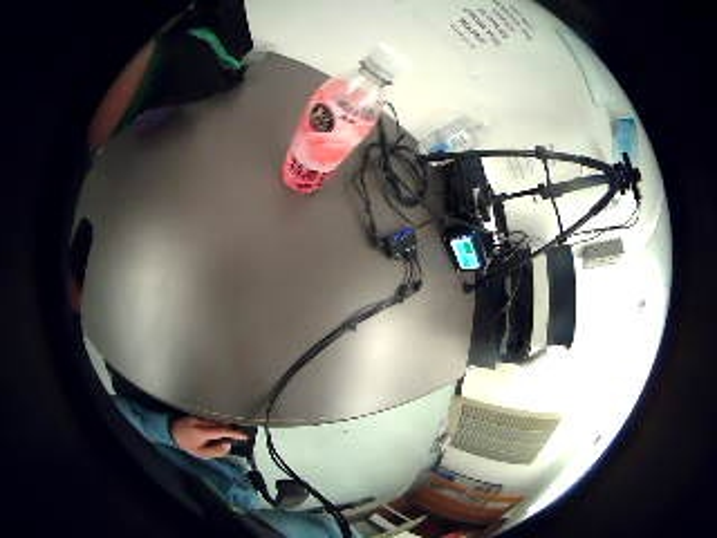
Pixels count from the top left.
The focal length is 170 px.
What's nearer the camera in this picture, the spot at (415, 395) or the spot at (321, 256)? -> The spot at (321, 256)
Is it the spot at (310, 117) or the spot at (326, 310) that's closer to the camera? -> The spot at (310, 117)
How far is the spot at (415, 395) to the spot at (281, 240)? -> About 0.43 metres
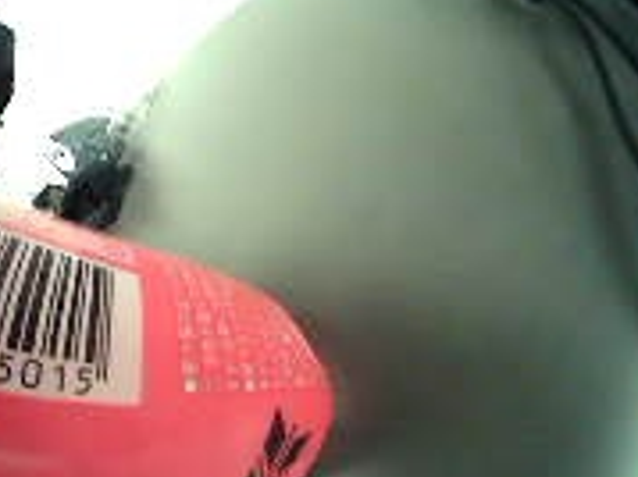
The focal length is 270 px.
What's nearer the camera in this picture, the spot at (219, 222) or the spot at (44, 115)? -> The spot at (219, 222)
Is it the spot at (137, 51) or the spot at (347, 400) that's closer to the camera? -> The spot at (347, 400)
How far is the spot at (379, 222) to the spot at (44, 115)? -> About 0.62 metres
